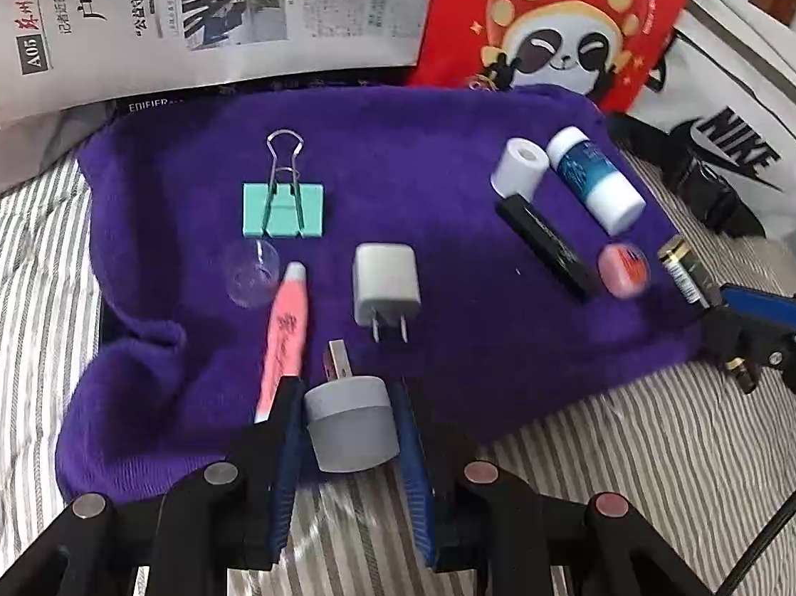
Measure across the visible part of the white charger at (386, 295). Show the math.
True size ≈ 3.6 cm
Edge pixels: (386, 244), (386, 324)
Size in the image = 324 - 244 = 80 px
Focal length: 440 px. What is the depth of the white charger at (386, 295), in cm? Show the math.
Depth = focal length * true size / size in the image = 440 * 3.6 / 80 = 19.8 cm
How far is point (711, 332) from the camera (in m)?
0.131
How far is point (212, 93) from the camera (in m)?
0.238
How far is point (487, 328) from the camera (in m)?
0.208
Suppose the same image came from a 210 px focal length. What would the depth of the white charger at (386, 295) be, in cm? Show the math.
Depth = focal length * true size / size in the image = 210 * 3.6 / 80 = 9.4 cm
